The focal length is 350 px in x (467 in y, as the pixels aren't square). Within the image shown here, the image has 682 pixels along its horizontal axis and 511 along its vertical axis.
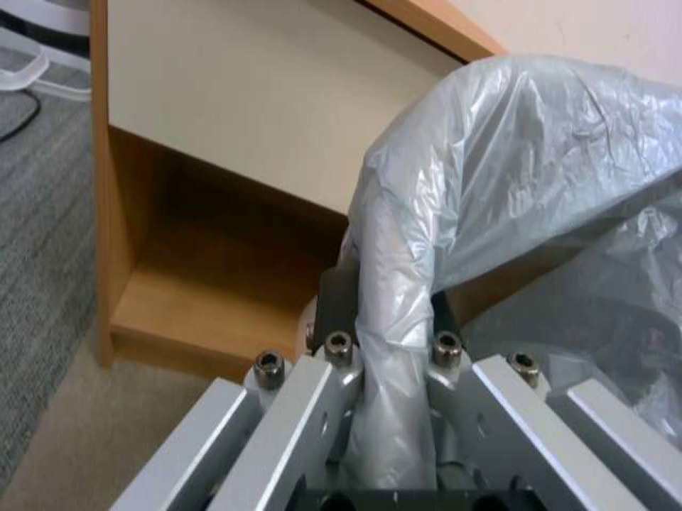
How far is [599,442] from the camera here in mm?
73

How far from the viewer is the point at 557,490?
61mm

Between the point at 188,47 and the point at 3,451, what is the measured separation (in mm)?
380

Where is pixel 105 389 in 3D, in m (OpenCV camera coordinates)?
(-0.303, 0.128, 0.439)

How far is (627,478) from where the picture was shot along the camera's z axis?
68 millimetres

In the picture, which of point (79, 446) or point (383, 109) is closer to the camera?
point (383, 109)

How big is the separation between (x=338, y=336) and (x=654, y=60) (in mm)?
908

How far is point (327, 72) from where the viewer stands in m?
0.290

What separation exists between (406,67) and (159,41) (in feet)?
0.652

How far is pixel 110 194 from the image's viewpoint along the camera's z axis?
0.337 m

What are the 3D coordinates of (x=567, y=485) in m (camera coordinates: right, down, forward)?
(0.038, 0.029, 0.059)

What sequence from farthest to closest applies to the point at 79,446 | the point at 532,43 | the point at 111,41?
1. the point at 532,43
2. the point at 79,446
3. the point at 111,41

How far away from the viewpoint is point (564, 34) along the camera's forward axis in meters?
0.645

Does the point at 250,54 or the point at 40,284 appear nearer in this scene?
the point at 250,54

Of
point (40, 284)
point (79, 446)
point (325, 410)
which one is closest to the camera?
point (325, 410)

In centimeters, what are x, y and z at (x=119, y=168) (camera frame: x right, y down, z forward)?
(-22.6, -6.6, 34.8)

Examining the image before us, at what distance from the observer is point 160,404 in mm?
455

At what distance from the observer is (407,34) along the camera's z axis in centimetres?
27.6

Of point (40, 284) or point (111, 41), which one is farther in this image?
point (40, 284)

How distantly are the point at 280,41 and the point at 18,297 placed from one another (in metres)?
0.465

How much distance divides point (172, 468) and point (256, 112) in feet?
0.889

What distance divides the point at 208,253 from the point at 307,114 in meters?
0.311

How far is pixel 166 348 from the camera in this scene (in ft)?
1.488
